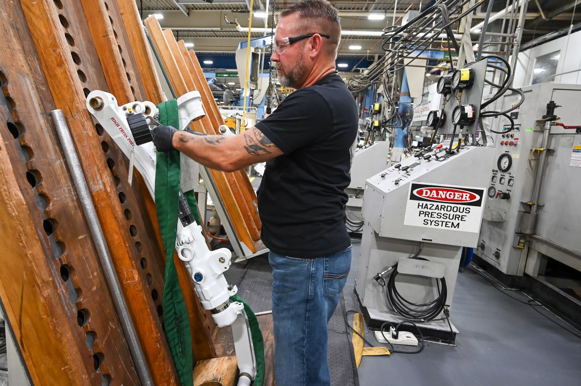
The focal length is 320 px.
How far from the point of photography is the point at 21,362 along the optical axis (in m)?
0.74

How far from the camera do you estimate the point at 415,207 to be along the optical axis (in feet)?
7.58

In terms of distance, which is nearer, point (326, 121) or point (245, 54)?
point (326, 121)

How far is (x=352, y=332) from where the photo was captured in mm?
2481

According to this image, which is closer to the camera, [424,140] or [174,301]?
[174,301]

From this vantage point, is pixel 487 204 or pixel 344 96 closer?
pixel 344 96

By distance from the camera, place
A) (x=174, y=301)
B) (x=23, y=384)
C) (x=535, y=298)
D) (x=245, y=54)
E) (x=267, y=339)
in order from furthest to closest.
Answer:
1. (x=245, y=54)
2. (x=535, y=298)
3. (x=267, y=339)
4. (x=174, y=301)
5. (x=23, y=384)

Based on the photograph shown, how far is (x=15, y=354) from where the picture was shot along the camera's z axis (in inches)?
31.3

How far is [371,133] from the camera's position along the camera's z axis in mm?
6417

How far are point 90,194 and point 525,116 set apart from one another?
13.5ft

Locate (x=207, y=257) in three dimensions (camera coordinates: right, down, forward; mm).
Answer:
(-296, 231, 1105)

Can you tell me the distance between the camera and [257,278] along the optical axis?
3.05m

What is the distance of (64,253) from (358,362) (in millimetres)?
2008

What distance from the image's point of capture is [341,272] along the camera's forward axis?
127cm

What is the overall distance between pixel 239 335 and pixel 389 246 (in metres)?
1.54

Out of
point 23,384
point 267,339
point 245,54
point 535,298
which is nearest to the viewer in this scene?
point 23,384

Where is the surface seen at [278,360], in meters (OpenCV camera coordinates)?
(-0.05, 0.66, 1.23)

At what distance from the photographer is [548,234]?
129 inches

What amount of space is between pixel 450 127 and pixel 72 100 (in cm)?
260

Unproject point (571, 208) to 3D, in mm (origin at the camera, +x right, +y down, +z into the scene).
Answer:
(2605, 149, 3057)

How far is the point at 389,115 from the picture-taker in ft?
19.0

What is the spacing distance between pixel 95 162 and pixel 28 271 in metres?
0.37

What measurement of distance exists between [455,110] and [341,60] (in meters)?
13.4
